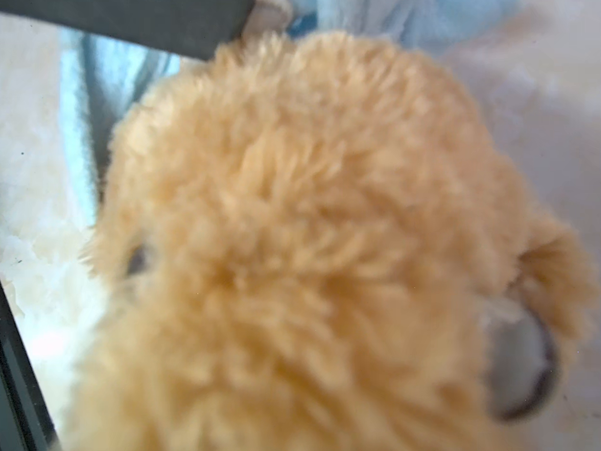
**Question:** Please determine how far apart the spot at (527, 169) and the spot at (90, 308) are. I need it in cm. Roughly is fine.
**Answer:** 25

**Question:** What is the Euclidean distance between the spot at (31, 118) and the spot at (66, 253) (cm)? Roughly is fine.
**Answer:** 14

**Question:** What's the range from the camera to the spot at (509, 144) (cm)? Roughly is fine.
**Answer:** 14

